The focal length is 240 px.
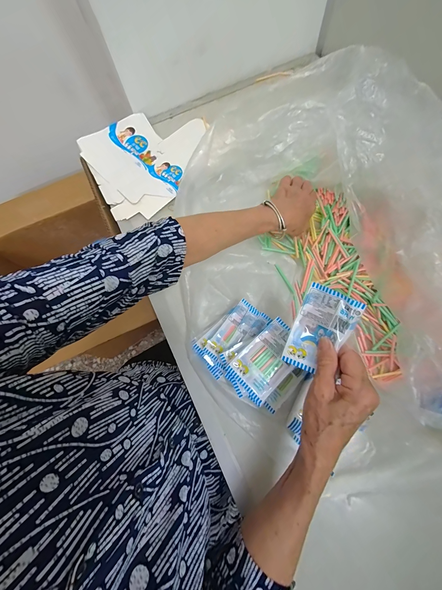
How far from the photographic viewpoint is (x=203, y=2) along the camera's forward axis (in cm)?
48.6

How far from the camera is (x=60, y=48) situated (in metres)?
0.719

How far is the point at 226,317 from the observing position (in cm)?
38.6

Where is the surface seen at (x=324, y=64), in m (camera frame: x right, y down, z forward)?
(0.146, -0.323, 0.340)

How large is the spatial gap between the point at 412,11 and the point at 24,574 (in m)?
1.006

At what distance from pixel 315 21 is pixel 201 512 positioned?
97.4 centimetres

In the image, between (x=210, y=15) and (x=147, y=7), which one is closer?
(x=147, y=7)

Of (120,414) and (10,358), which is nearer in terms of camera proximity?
(10,358)

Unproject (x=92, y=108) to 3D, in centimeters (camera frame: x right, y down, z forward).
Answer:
(-45.5, -66.0, 85.8)

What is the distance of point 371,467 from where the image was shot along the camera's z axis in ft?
1.064

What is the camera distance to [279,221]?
0.360m

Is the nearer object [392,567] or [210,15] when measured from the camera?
[392,567]

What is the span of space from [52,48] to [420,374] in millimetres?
1183

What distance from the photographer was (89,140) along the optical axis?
0.556 meters

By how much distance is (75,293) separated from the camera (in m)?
0.214

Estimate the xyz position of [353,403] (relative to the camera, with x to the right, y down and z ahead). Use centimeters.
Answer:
(12.5, 10.3, 23.0)

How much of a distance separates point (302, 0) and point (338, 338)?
0.753m

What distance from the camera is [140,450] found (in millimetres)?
265

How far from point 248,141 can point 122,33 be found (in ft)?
1.177

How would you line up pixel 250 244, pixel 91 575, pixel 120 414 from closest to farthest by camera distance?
1. pixel 91 575
2. pixel 120 414
3. pixel 250 244

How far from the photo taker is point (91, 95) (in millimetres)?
832

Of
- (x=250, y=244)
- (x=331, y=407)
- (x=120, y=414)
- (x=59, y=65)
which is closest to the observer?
(x=331, y=407)

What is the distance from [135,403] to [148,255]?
17.8cm
